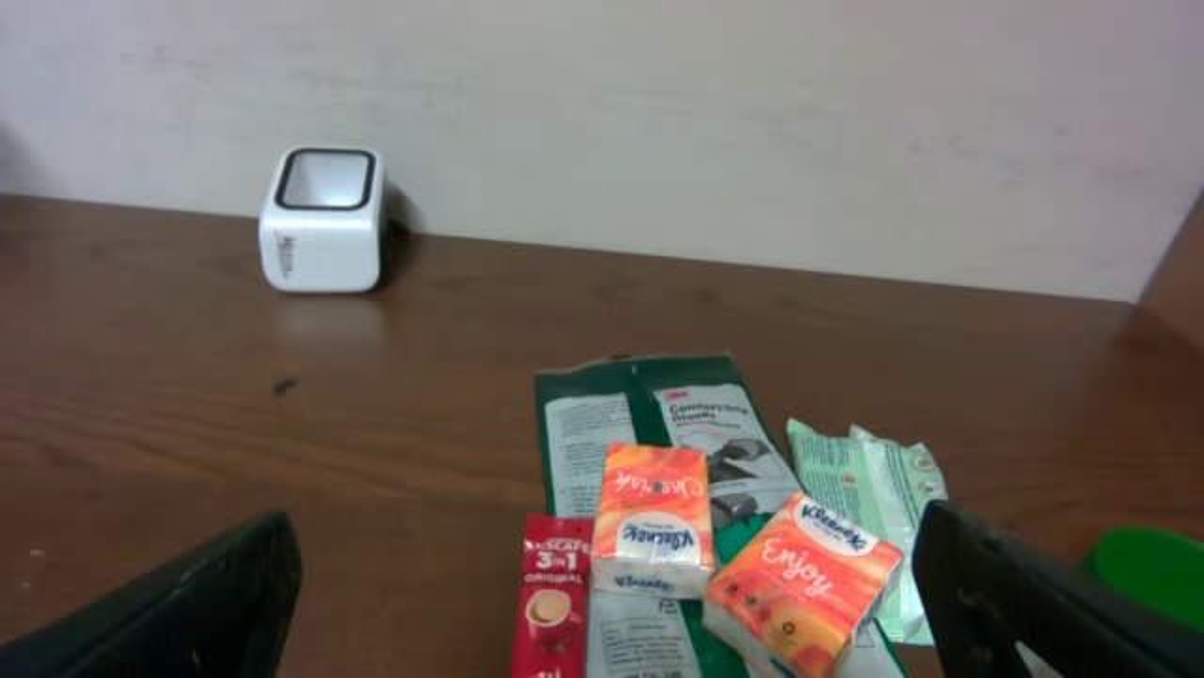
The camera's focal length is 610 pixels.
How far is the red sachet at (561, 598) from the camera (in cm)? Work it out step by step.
Physical size ≈ 2.8 cm
Opposite edges: (522, 595), (588, 600)
Size in the image = sqrt((588 - 522)^2 + (600 - 595)^2) = 66 px
Depth = focal length * physical size / size in the image = 610 * 2.8 / 66 = 25.9 cm
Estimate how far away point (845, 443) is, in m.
0.353
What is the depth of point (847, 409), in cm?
42.3
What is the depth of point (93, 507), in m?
0.294
